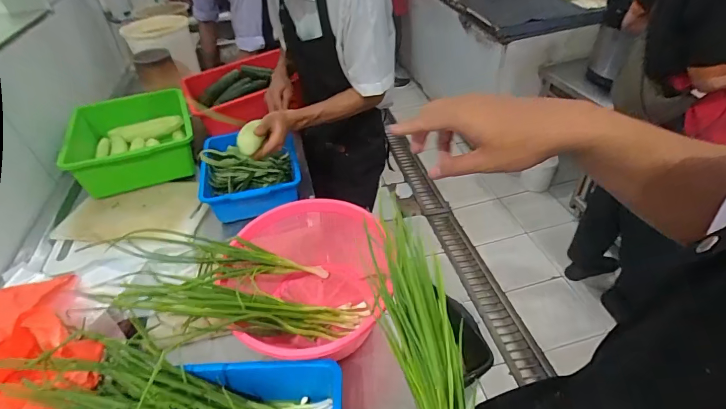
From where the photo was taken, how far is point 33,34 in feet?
4.163

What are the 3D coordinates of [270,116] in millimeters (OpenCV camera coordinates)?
(-195, -186, 793)

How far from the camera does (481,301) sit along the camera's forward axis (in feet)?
5.664

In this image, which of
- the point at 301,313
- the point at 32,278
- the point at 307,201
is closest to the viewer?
the point at 301,313

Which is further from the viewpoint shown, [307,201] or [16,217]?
[16,217]

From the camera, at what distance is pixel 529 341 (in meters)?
1.582

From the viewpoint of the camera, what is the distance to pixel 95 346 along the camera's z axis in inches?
19.88

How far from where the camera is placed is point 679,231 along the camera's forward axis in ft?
1.375

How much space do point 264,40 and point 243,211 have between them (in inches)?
41.43

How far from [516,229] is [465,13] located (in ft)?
4.082

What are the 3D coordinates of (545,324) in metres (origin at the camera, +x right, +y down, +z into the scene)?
(0.787, 0.516, 1.621)

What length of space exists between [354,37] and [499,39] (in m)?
1.337

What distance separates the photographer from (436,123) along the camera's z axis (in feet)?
1.286

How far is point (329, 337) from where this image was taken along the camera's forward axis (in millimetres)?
647

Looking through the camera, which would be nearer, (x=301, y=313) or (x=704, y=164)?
(x=704, y=164)

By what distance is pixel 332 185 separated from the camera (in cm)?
116.6

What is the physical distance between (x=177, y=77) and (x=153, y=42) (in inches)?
6.05

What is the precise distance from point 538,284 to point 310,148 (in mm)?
1308

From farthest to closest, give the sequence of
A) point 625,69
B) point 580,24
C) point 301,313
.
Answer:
point 580,24 > point 625,69 > point 301,313

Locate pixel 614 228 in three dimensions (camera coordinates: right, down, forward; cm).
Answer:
(111.0, 10.4, 165.9)

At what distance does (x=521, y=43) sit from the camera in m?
1.874

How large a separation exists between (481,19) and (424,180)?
0.928 metres

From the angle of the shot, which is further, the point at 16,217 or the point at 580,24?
the point at 580,24
